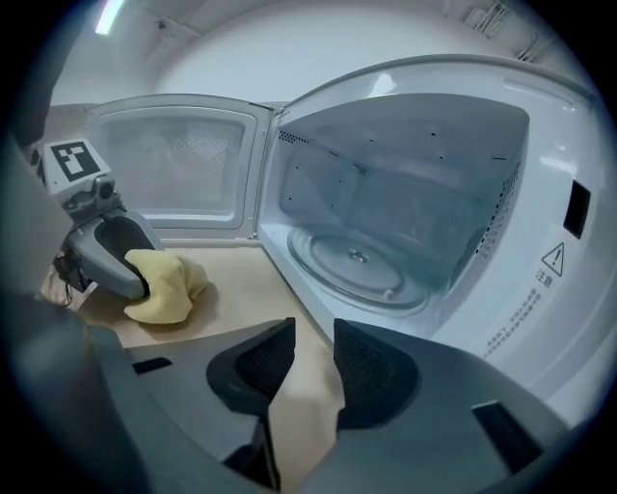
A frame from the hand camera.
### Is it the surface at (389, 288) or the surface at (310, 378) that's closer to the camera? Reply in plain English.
In the depth comparison of the surface at (389, 288) and the surface at (310, 378), the closer one is the surface at (310, 378).

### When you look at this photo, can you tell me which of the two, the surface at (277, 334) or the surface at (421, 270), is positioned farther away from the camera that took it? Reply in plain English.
Out of the surface at (277, 334) and the surface at (421, 270), the one further from the camera is the surface at (421, 270).

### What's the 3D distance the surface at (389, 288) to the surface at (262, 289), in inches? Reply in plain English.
In the real scene, the surface at (389, 288) and the surface at (262, 289) are separated by 7.0 inches, point to point.

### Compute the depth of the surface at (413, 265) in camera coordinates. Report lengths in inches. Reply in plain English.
The distance from the camera to the surface at (413, 265) is 10.7 inches.

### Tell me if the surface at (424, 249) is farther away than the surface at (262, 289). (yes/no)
yes

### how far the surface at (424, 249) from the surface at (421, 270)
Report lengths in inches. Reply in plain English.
Measured point to point, the surface at (424, 249) and the surface at (421, 270) are 1.8 inches apart.

